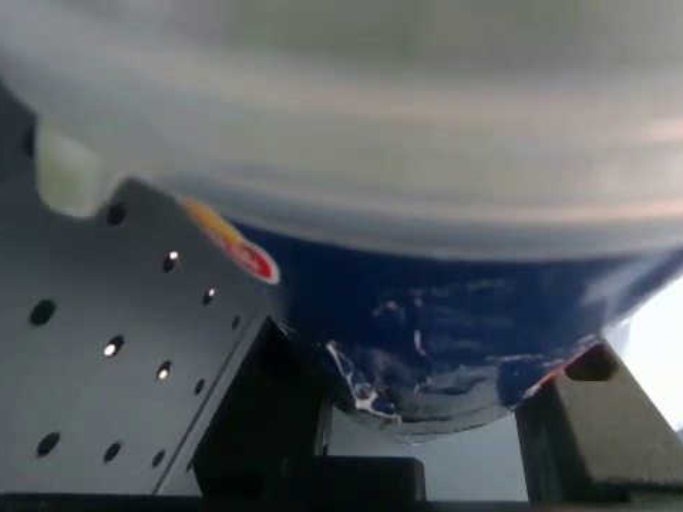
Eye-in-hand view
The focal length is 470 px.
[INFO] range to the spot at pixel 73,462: 12.5 cm
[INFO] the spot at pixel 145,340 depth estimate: 13.3 cm
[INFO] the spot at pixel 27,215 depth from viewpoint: 9.0 cm
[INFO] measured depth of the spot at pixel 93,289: 11.0 cm
